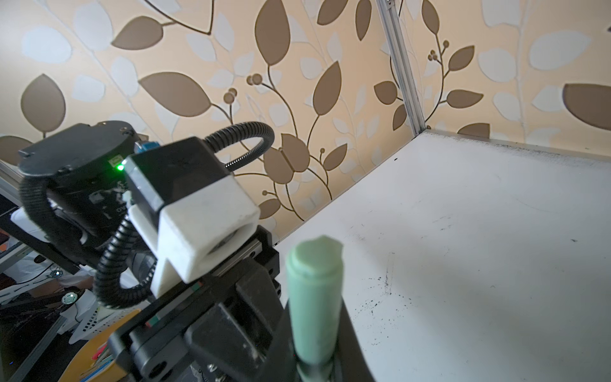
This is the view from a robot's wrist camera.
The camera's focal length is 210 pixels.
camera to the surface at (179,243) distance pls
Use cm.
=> 7.8 cm
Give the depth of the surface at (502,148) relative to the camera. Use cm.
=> 51.7 cm
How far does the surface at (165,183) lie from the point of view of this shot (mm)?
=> 83 mm
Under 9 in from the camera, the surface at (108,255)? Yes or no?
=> yes
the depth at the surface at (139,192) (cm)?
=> 8.4 cm
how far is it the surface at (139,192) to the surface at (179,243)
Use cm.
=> 2.6 cm
